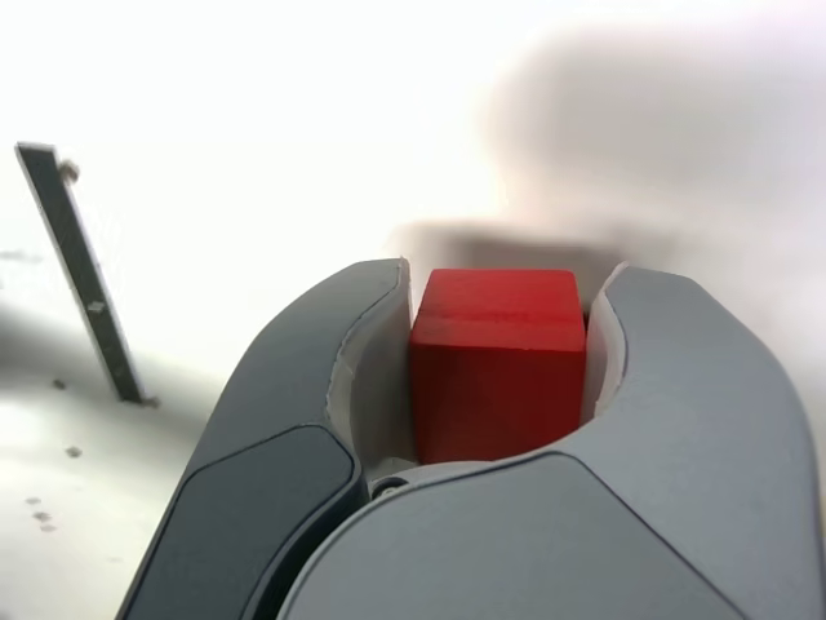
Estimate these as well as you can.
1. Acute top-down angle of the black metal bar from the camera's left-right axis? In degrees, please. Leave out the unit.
89
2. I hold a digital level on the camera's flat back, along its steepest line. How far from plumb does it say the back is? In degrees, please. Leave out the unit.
55
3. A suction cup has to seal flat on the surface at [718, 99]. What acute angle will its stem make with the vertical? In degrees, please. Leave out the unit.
0
